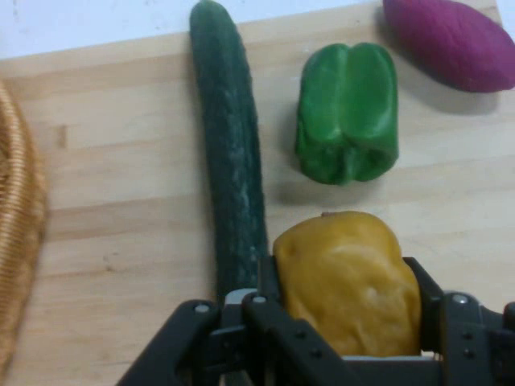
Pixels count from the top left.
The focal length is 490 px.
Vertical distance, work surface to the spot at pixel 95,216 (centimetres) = 0.0
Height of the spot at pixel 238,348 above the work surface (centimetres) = 18.9
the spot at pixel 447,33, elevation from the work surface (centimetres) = 3.6
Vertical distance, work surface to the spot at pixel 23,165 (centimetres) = 7.5
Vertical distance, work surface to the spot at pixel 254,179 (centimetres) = 3.1
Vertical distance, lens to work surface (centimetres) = 32.3
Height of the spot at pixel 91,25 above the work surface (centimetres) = 0.0
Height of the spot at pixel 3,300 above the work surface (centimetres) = 5.4
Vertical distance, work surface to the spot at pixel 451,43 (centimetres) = 3.4
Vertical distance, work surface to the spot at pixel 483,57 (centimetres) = 3.4
